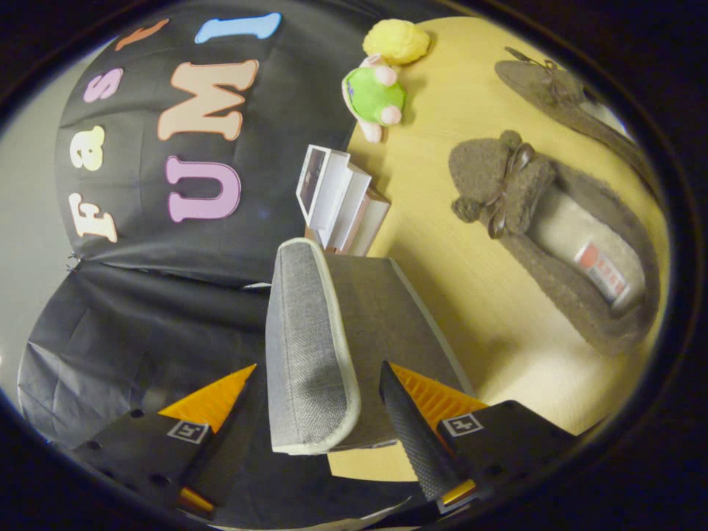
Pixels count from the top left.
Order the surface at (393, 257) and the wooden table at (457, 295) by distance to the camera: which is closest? the wooden table at (457, 295)
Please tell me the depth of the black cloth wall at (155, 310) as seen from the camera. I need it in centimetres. ~74.0 cm
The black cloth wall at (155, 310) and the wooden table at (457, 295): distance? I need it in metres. ~1.068 m
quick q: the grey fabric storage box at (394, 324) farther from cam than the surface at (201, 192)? no
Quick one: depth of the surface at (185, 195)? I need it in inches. ~29.1 in
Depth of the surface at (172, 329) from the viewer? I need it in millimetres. ~718 mm
